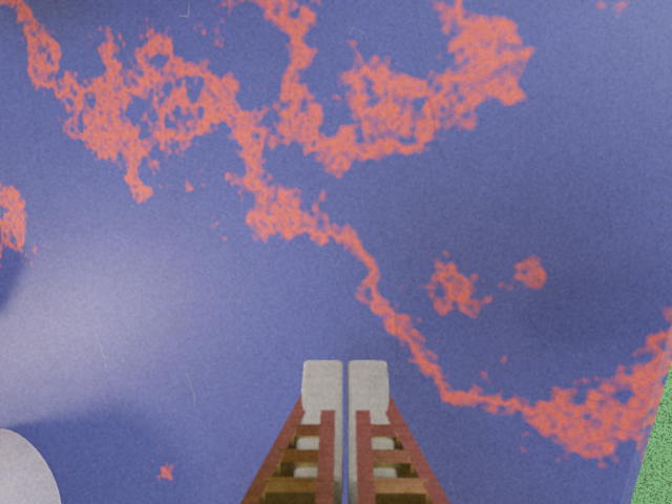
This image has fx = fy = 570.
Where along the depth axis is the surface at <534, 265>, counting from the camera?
about 10.7 cm
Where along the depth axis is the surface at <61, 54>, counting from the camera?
about 14.8 cm
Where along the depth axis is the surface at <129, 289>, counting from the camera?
about 15.4 cm
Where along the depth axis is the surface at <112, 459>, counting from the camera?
about 17.2 cm
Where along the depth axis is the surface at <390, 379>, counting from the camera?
about 12.5 cm
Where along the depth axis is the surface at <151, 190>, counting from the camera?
about 14.4 cm
